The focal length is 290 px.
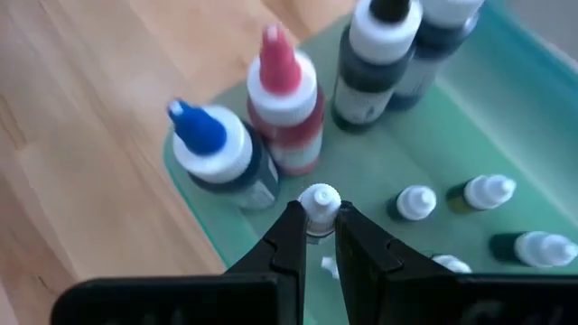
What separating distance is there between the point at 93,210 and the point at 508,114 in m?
0.297

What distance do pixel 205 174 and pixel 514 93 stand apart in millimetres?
217

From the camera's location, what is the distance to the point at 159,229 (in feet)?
0.648

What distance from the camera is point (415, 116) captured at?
0.206 m

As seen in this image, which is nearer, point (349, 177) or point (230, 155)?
point (230, 155)

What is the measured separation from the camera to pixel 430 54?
0.143 m

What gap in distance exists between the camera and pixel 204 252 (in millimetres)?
192

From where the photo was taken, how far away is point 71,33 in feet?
0.818

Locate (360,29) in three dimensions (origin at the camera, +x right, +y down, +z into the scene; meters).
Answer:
(0.028, -0.056, 0.123)

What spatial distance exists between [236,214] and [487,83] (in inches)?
7.83

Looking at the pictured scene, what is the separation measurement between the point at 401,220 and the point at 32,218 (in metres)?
0.255

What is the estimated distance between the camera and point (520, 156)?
0.632ft

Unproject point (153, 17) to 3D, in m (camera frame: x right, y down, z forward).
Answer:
(-0.119, -0.125, 0.248)

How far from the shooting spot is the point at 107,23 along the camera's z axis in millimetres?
250

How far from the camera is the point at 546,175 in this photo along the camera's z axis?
188 millimetres

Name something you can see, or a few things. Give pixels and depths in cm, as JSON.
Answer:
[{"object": "blue-tipped bottle", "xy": [216, 154], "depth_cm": 10.5}, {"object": "tiny white-capped food coloring bottle", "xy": [319, 205], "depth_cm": 10.3}]

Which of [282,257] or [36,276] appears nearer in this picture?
[282,257]

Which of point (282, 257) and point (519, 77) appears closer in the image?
point (282, 257)
